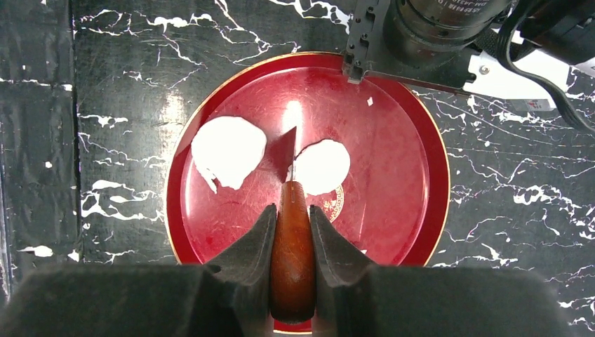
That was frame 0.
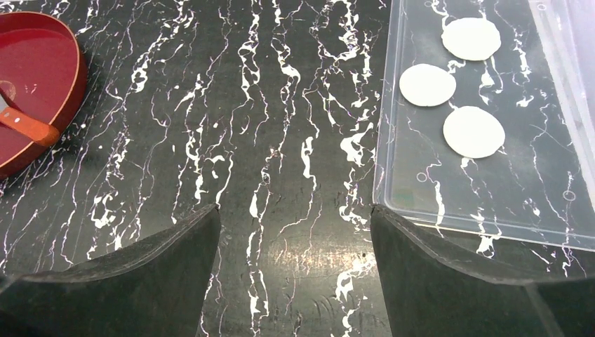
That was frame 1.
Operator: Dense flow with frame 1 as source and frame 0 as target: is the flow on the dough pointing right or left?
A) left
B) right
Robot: A
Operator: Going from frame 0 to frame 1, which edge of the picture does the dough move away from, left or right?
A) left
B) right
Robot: A
